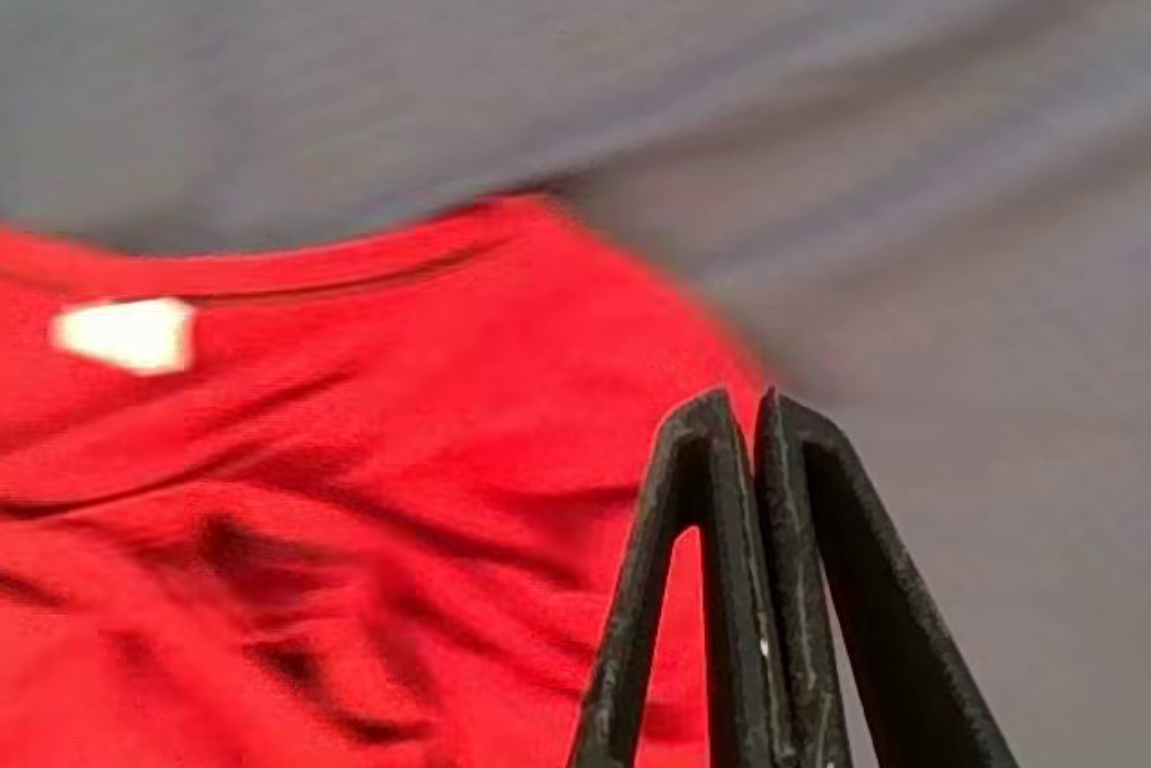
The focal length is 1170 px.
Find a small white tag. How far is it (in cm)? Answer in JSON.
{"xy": [129, 337], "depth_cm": 28.0}
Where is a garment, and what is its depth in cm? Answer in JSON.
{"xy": [40, 662], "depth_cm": 27.6}
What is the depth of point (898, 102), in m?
0.275
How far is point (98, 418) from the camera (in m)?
0.284
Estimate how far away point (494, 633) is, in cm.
27.5
